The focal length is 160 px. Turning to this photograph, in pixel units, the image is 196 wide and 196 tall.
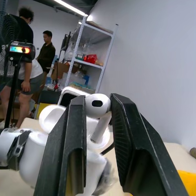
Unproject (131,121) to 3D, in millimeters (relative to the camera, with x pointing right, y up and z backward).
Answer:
(14, -10, -70)

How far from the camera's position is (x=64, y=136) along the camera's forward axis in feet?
0.209

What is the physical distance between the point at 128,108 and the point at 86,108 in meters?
0.030

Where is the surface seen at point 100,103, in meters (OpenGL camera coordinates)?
(0.001, -0.004, -0.100)

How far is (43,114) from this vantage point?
0.173 metres

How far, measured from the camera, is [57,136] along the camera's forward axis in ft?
0.214

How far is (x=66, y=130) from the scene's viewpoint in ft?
0.215

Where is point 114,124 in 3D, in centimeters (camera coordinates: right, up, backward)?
(0.9, -1.4, -8.7)

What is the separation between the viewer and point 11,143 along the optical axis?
0.783 feet

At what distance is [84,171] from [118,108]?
3.5 centimetres

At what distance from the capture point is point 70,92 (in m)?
0.197

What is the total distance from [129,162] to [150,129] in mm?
16

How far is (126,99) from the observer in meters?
0.088

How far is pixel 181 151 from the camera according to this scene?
2.598ft

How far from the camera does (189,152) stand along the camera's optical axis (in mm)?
807

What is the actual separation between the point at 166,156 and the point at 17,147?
18.6 centimetres

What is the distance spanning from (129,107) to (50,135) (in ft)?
0.125
